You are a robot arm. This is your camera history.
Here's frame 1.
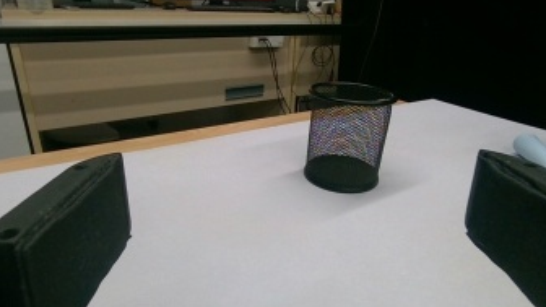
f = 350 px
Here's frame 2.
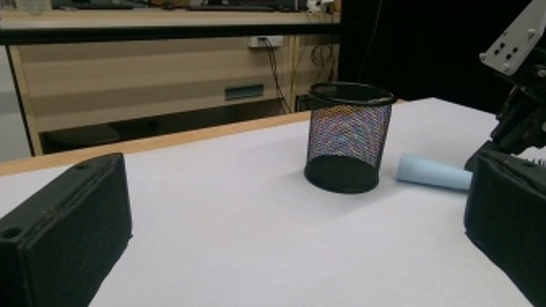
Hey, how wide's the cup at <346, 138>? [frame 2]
Best guess: 3.1 in.

